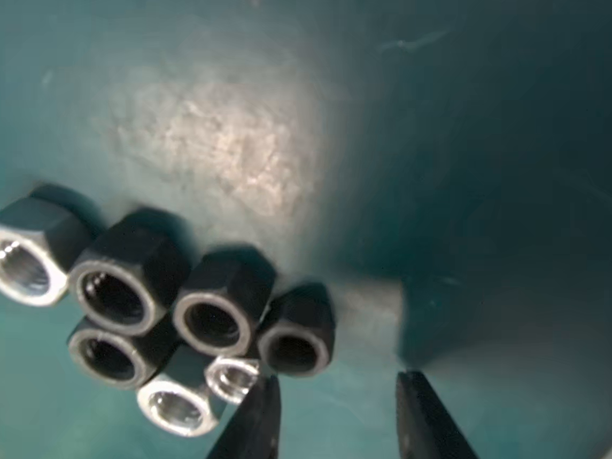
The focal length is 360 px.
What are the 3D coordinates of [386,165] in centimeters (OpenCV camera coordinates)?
(1.7, -1.3, 7.5)

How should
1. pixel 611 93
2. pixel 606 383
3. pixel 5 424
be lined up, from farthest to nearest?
pixel 5 424, pixel 606 383, pixel 611 93

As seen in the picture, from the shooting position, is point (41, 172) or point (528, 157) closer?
point (528, 157)

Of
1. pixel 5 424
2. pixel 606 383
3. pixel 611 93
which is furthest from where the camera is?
pixel 5 424

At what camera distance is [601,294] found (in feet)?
0.258

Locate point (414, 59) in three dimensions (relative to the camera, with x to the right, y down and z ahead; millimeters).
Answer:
(20, -29, 64)

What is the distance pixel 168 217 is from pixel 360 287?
0.168ft

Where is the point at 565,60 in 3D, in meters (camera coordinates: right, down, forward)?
(0.046, -0.028, 0.059)

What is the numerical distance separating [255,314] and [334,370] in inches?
1.29

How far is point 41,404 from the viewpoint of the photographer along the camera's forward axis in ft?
0.490

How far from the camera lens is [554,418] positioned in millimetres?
100

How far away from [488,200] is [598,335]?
45mm

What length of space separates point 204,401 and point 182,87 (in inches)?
3.12

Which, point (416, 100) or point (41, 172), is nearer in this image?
point (416, 100)

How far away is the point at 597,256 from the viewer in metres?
0.075

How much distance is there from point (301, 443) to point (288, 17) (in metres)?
0.123

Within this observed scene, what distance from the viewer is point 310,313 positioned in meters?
0.092

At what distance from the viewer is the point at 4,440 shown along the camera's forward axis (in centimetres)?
17.1

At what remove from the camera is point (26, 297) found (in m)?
0.102

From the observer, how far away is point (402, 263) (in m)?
0.085

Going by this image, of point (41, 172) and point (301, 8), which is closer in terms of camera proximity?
point (301, 8)

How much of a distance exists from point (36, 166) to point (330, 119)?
0.076 meters

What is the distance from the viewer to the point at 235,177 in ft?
0.274
